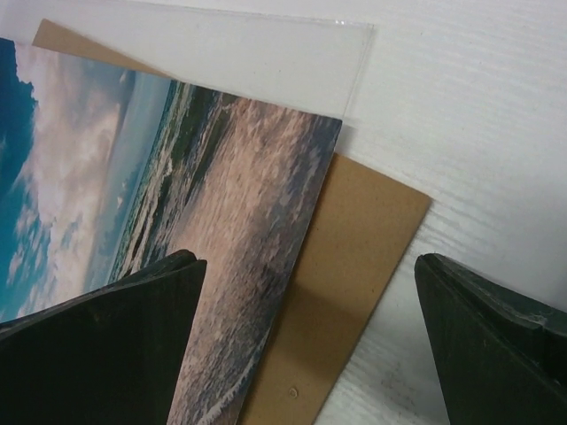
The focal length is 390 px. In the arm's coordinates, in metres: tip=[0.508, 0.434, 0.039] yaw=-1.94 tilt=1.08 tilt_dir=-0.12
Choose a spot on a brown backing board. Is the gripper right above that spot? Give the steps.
Brown backing board: at (369, 212)
Where the gripper would land: (326, 260)
Error right in the picture ≈ 0.020 m
Error up in the picture ≈ 0.020 m
Picture right, in the arm's axes = (cos(yaw), sin(yaw)) = (cos(-1.94), sin(-1.94)) = (-0.361, -0.933)
Picture up, in the arm's axes = (-sin(yaw), cos(yaw)) = (0.933, -0.361)
Move = error right × picture right + error up × picture up = 0.020 × (-0.361, -0.933) + 0.020 × (0.933, -0.361) = (0.011, -0.026) m
New position = tip + move = (0.508, 0.434) + (0.011, -0.026) = (0.519, 0.408) m
Length of the move = √(0.011² + (-0.026)²) = 0.028 m
Lined up (within 0.02 m)? 0.028 ≥ 0.02, so no
